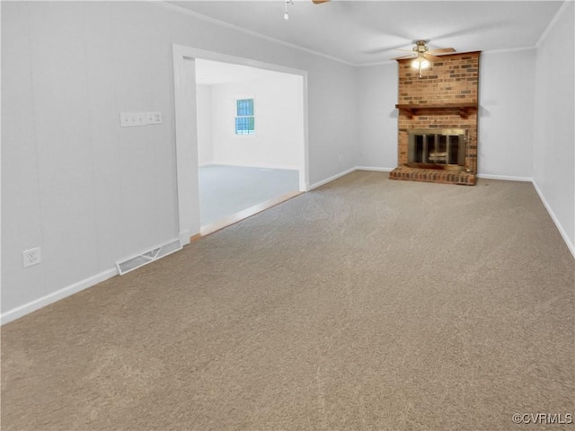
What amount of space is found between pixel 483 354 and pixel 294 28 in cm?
398

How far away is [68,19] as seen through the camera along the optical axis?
9.27 feet

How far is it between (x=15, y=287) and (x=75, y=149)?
3.23ft

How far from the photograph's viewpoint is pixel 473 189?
254 inches

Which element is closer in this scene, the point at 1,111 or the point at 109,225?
the point at 1,111

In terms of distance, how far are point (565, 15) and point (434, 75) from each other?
11.3 feet

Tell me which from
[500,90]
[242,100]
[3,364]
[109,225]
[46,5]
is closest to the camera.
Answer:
[3,364]

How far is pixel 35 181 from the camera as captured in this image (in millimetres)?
2674

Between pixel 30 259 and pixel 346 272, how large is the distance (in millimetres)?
2167

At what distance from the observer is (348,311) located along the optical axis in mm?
2631

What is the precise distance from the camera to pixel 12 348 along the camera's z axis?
2.25 m

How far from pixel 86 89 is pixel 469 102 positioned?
20.8ft

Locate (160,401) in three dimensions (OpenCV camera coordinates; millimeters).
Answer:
(-547, 802, 1820)

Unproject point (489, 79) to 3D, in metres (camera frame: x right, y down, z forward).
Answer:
(3.42, -2.30, 7.17)

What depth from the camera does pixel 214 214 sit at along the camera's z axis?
530 cm

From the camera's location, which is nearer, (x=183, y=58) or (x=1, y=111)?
(x=1, y=111)

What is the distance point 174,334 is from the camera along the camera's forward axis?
7.83 ft

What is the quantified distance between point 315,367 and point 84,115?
7.64ft

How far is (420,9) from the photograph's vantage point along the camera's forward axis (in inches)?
164

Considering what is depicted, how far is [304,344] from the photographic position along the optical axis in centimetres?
226

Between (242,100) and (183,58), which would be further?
(242,100)

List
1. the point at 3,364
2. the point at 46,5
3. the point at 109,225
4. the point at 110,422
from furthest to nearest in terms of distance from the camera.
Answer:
the point at 109,225 > the point at 46,5 > the point at 3,364 > the point at 110,422

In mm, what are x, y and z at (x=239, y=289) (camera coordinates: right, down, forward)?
(-339, 523, 2988)
